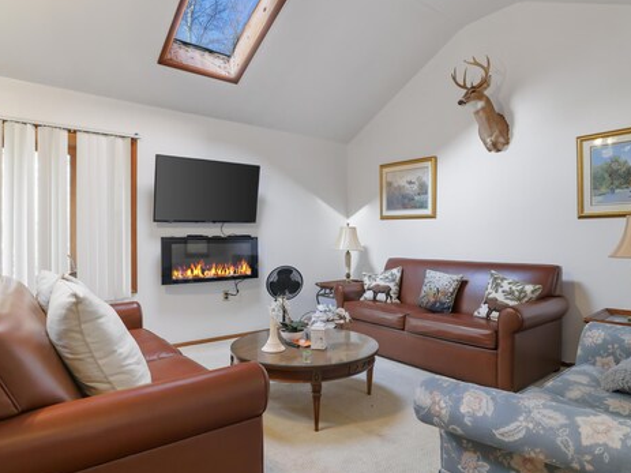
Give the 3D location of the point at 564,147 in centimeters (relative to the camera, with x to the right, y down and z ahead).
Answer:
(224, -79, 350)

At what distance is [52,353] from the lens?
1.38m

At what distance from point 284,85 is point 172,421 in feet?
12.5

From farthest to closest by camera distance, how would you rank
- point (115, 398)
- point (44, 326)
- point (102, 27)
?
point (102, 27)
point (44, 326)
point (115, 398)

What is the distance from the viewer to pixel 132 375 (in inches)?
57.7

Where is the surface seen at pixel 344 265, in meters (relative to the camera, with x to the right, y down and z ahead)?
(0.42, 0.41, 5.68)

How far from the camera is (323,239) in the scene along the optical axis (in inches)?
214

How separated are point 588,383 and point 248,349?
1.94 m

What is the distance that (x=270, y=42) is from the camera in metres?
3.87

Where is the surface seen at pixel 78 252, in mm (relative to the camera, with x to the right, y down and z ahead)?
(-2127, 148, 3742)

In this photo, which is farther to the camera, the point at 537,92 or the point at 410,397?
the point at 537,92

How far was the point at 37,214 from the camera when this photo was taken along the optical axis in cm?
356

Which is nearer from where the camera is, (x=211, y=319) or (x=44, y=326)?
(x=44, y=326)

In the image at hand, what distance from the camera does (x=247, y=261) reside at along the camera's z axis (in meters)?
4.72

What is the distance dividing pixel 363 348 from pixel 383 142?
326 centimetres

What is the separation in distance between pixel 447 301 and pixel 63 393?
3.16 metres

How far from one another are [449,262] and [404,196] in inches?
44.5

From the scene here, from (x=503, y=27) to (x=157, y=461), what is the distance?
14.7 ft

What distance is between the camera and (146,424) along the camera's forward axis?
4.18 feet

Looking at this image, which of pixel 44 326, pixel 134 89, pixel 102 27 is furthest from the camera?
pixel 134 89

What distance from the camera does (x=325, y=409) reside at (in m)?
2.70

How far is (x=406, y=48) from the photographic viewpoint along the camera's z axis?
4.34 m

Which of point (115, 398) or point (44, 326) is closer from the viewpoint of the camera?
point (115, 398)
